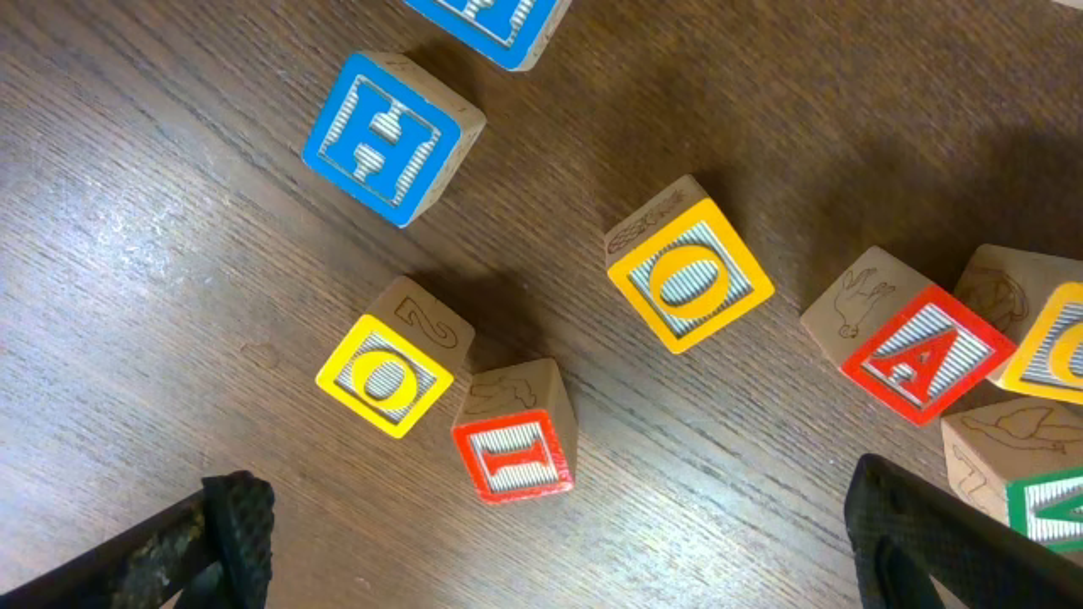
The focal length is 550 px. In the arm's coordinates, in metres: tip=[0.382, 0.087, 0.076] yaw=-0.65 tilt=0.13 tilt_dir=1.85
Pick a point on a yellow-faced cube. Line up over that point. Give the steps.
Yellow-faced cube: at (686, 273)
Spot straight below the gripper: (568, 314)
Offset right in the image ≈ 0.030 m
Offset up in the image ≈ 0.025 m
Image right, in the arm's axes = (cos(yaw), sin(yaw)) = (cos(-0.65), sin(-0.65)) = (0.796, -0.605)
Image up, in the arm's axes = (-sin(yaw), cos(yaw)) = (0.605, 0.796)
Move = offset right * image right + offset up * image up = 0.030 * (0.796, -0.605) + 0.025 * (0.605, 0.796) = (0.039, 0.002) m
New position = tip + move = (0.382, 0.087) + (0.039, 0.002) = (0.421, 0.089) m
Distance to move = sqrt(0.039^2 + 0.002^2) = 0.039 m
Already lined up (within 0.02 m)? 0.039 >= 0.02, so no
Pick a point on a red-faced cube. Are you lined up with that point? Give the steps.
Red-faced cube: at (516, 428)
Spot straight below the gripper: (568, 314)
Offset right in the image ≈ -0.012 m
Offset up in the image ≈ -0.024 m
Image right, in the arm's axes = (cos(yaw), sin(yaw)) = (cos(-0.65), sin(-0.65)) = (0.796, -0.605)
Image up, in the arm's axes = (-sin(yaw), cos(yaw)) = (0.605, 0.796)
Move = offset right * image right + offset up * image up = -0.012 * (0.796, -0.605) + (-0.024) * (0.605, 0.796) = (-0.024, -0.012) m
New position = tip + move = (0.382, 0.087) + (-0.024, -0.012) = (0.358, 0.075) m
Distance to move = sqrt((-0.024)^2 + (-0.012)^2) = 0.027 m
Lined up (within 0.02 m)? 0.027 >= 0.02, so no
